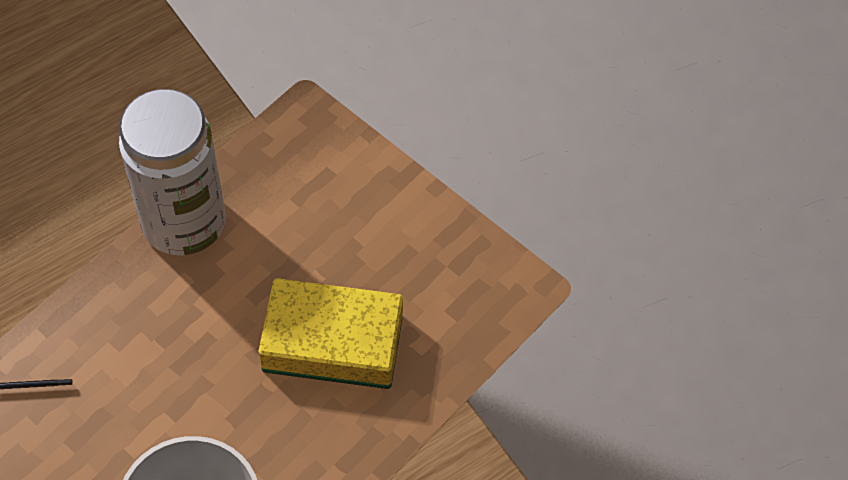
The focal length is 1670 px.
Pixel <550, 219> sits 215.1 centimetres from the camera.
Pixel <137, 116> appears at a camera distance of 112.7 centimetres.
Seen from the camera, the sponge at pixel <331, 333> lies at a depth of 116.2 centimetres.
The distance from the camera to pixel <144, 230> comes out to 121.4 centimetres.
Along the optical axis, pixel <679, 199> is offset behind the jar at pixel <172, 171> by 104.2 centimetres.
